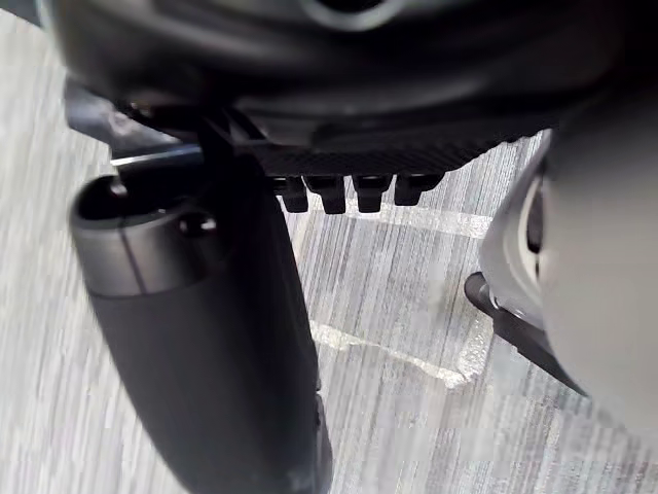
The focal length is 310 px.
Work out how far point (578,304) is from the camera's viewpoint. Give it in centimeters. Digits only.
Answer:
10.4
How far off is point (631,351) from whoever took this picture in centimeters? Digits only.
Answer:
9.0
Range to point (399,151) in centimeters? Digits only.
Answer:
6.4
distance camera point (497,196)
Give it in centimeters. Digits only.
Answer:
52.8
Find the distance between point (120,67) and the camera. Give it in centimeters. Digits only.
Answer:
3.7
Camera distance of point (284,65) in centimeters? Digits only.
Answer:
4.0
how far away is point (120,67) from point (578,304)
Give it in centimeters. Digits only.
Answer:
13.3
